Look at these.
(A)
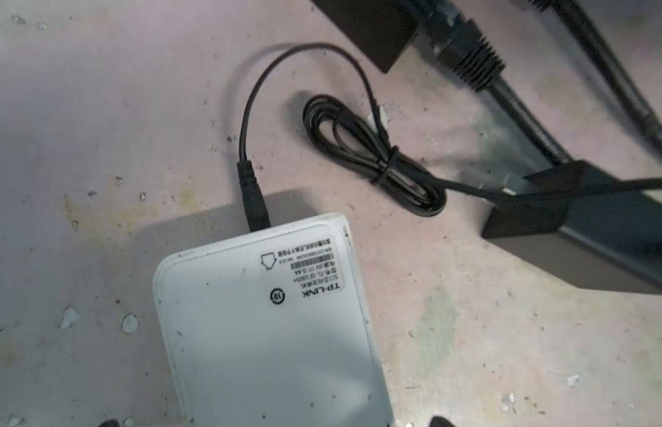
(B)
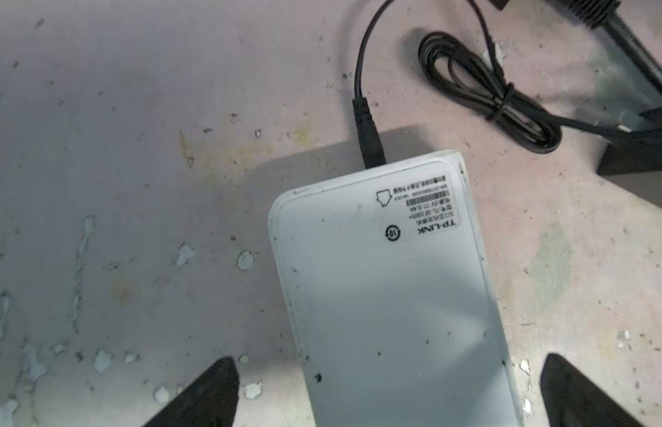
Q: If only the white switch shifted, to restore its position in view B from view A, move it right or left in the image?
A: right
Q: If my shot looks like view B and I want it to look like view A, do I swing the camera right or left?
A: right
